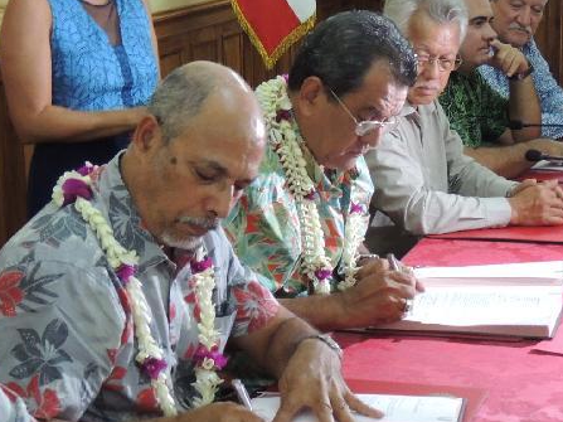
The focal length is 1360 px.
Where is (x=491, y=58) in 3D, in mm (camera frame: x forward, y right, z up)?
(4040, 621, 450)

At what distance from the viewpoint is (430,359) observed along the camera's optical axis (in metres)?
2.11

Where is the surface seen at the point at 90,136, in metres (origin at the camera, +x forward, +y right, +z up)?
(3.33, -0.47, 0.18)

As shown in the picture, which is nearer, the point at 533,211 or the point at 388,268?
the point at 388,268

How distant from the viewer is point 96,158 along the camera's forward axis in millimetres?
3386

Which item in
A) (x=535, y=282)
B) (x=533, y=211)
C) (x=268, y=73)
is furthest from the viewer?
(x=268, y=73)

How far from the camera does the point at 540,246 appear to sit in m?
2.80

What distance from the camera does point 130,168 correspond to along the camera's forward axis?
1.80 meters

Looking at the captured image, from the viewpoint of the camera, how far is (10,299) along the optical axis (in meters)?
1.66

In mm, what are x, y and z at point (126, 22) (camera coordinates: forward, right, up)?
(3524, -402, 490)

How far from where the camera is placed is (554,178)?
11.6 ft

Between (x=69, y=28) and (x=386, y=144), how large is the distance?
2.90ft

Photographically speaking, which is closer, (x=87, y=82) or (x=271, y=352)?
(x=271, y=352)

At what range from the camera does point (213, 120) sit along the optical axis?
1738 mm

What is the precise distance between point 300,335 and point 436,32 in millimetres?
1166

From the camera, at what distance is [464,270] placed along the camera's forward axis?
8.29ft

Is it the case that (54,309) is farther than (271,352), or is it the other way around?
(271,352)

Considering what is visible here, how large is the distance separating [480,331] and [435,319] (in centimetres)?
9

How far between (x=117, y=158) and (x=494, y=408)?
62cm

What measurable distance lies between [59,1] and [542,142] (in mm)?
1373

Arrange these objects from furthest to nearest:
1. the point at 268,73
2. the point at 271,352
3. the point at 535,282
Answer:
the point at 268,73, the point at 535,282, the point at 271,352

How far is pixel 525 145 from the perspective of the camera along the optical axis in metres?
3.71

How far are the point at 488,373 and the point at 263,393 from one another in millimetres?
348
